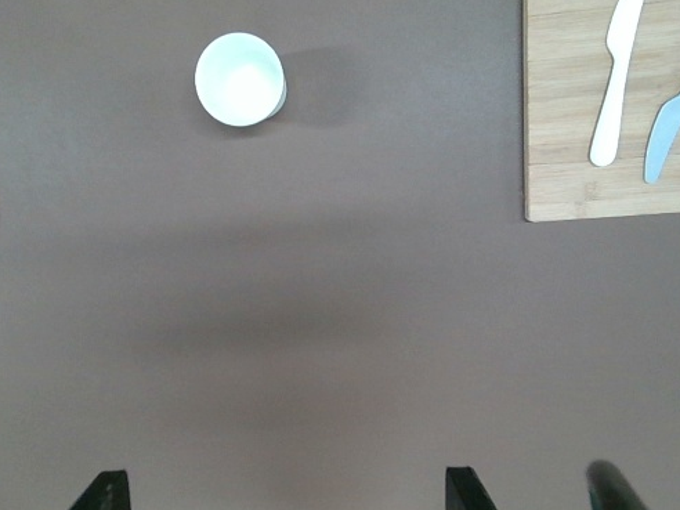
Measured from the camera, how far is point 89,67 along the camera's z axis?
0.55 metres

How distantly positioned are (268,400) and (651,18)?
1.736 ft

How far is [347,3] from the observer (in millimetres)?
518

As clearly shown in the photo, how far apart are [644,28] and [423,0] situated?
0.647 feet

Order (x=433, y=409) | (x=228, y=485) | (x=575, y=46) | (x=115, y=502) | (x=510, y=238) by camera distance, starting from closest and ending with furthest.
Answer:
(x=115, y=502), (x=575, y=46), (x=510, y=238), (x=433, y=409), (x=228, y=485)

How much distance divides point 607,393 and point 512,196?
0.23 meters

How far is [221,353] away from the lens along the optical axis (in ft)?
1.95

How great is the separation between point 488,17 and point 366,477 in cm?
50.0

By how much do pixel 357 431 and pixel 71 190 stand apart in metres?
0.41

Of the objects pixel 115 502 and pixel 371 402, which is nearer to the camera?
pixel 115 502

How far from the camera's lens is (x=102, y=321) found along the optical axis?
1.974 ft

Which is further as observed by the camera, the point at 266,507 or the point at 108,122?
the point at 266,507

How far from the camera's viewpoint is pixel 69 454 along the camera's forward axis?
640 mm

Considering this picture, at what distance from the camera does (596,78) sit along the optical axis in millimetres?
500

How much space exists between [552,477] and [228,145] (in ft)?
1.66

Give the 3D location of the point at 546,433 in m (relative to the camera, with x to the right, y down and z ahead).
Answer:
(0.225, 0.195, 0.580)

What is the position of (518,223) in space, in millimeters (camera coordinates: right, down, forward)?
(178, -31, 541)

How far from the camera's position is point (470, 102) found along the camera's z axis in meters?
0.53

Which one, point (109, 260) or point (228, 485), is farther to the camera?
point (228, 485)

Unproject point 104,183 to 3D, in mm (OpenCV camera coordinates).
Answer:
(-255, -77, 572)

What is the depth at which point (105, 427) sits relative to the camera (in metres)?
0.63

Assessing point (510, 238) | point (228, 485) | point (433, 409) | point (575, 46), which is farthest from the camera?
point (228, 485)

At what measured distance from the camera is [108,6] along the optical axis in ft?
1.76
